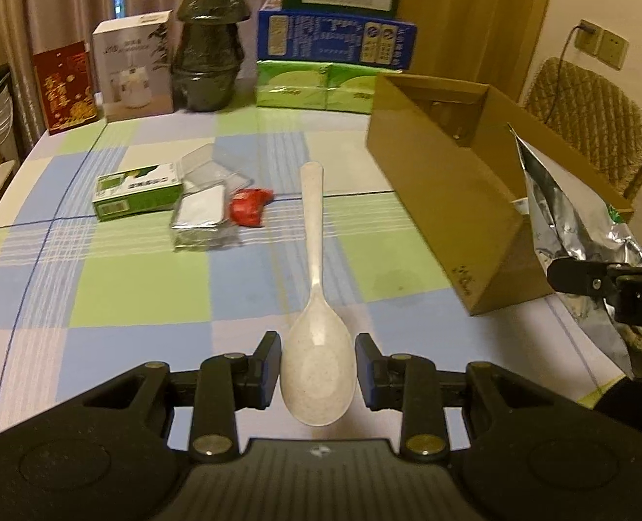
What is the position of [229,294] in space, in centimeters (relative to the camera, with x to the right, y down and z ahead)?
(-8.8, 3.3, 34.4)

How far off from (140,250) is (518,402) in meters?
0.39

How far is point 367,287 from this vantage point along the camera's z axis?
367 mm

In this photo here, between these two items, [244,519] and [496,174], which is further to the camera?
[496,174]

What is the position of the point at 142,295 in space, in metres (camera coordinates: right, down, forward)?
(-0.176, 0.035, 0.331)

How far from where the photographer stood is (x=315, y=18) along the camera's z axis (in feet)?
1.68

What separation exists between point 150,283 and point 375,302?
0.23 metres

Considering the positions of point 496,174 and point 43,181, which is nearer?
point 43,181

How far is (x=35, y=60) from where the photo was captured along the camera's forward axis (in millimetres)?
400

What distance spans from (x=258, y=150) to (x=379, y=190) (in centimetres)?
18.9

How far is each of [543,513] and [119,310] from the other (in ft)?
1.18

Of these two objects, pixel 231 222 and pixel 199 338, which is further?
pixel 231 222

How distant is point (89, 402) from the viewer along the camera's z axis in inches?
2.80

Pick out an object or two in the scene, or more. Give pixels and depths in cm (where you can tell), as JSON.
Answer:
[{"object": "red wrapper", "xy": [250, 205], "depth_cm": 41.1}, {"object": "speckled white plastic spoon", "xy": [316, 332], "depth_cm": 16.2}, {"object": "clear plastic case", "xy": [210, 195]}, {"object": "small green carton", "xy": [138, 190], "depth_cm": 39.2}]

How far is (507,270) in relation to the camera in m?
0.30

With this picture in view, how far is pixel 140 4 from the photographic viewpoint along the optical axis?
42.43 inches

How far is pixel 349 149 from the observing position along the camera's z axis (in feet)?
1.80

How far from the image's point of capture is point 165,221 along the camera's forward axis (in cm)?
40.6
